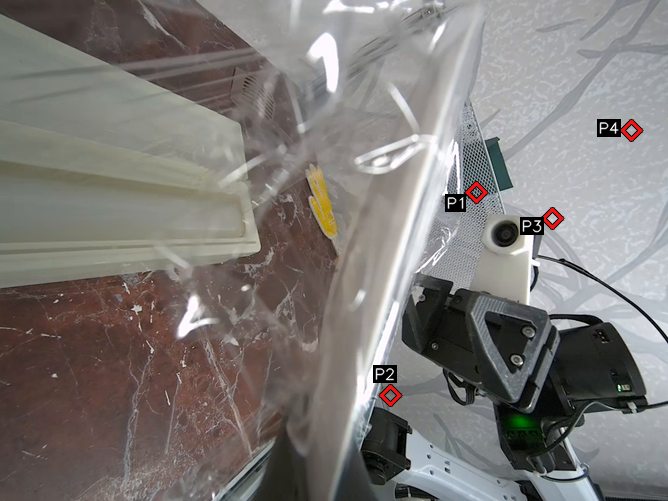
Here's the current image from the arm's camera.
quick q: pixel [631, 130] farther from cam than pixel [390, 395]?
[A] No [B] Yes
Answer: A
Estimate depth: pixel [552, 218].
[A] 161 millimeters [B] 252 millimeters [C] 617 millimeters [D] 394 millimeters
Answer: C
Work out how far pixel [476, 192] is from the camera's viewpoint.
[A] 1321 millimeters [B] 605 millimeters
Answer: B
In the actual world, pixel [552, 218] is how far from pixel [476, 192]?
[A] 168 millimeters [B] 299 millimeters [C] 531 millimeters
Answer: A
